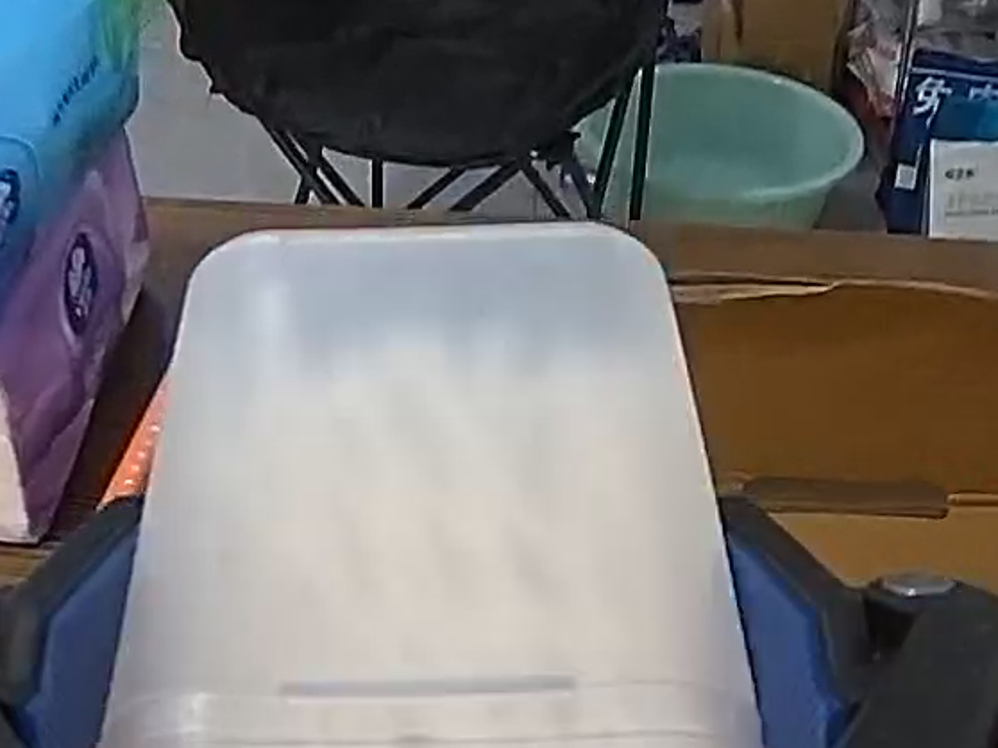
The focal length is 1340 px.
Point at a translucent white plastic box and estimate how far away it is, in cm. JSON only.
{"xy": [428, 607], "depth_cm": 10.5}
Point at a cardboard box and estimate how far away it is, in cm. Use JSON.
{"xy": [777, 8], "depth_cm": 207.6}
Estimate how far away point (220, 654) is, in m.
0.101
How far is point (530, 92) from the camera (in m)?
1.414
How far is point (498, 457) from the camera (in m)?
0.119
